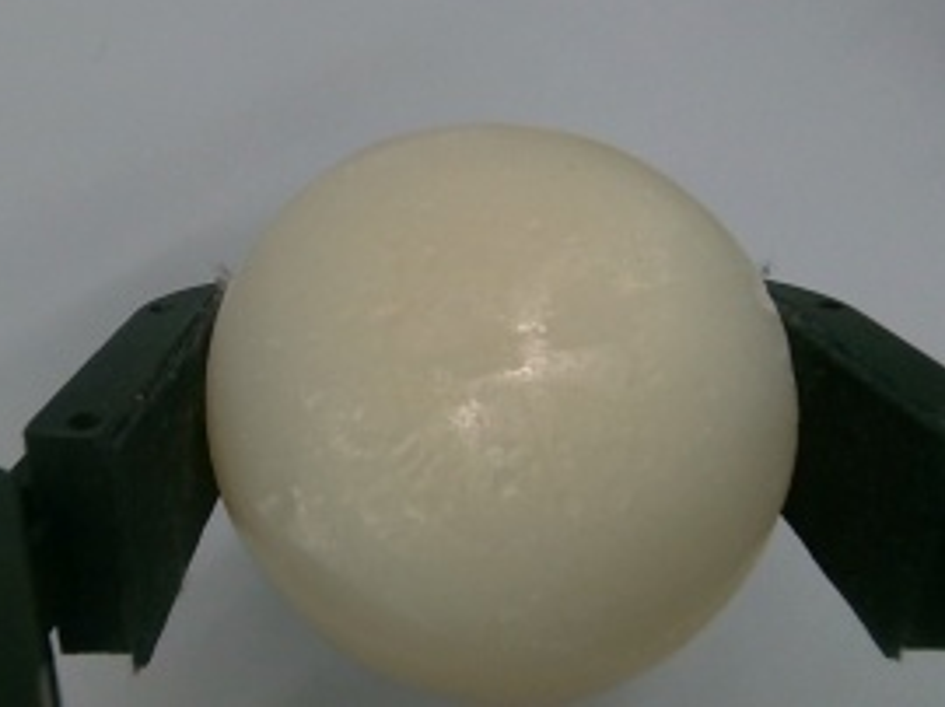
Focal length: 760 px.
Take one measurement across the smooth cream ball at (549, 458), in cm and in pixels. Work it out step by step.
Physical size ≈ 5.4 cm
Edge pixels: (294, 203), (709, 618)
Apparent size = √((709 − 294)² + (618 − 203)²) = 587 px
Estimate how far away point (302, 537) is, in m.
0.06
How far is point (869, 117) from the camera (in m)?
0.20
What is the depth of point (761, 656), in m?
0.14
